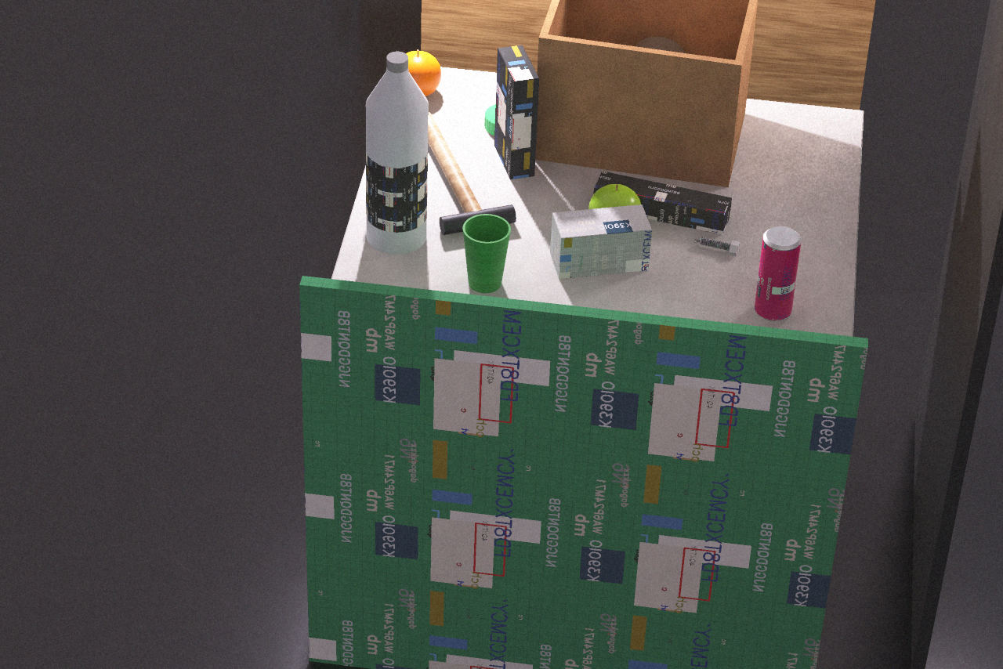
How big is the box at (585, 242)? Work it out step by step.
Actual size ~ 14.3 cm
Endpoints: (550, 246), (650, 237)
Size in the image = sqrt((650 - 550)**2 + (246 - 237)**2) = 100 px
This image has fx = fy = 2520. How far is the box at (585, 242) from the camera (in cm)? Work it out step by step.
Depth = focal length * actual size / size in the image = 2520 * 14.3 / 100 = 360.4 cm
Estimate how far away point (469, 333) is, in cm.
341.6
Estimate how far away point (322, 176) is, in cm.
483.9
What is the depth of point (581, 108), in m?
3.764
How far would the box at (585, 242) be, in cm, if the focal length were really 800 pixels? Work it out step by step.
Depth = focal length * actual size / size in the image = 800 * 14.3 / 100 = 114.4 cm
